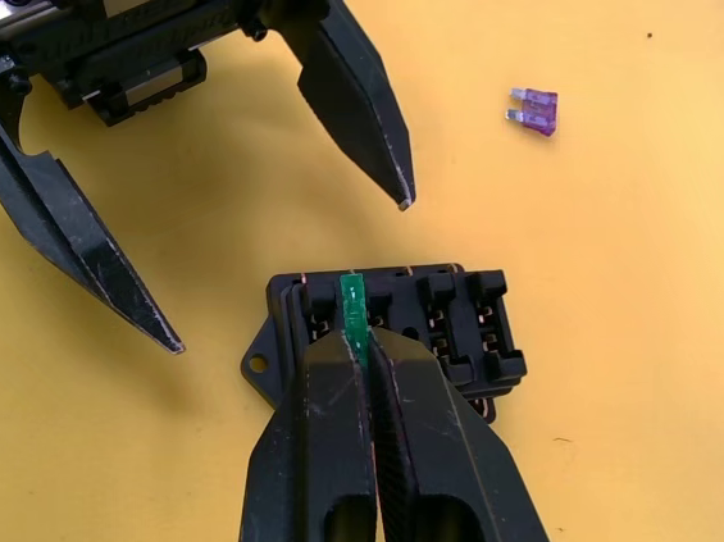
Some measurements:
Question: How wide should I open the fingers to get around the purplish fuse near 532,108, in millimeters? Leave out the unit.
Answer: 18

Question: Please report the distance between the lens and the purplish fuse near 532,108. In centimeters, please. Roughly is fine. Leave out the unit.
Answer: 18

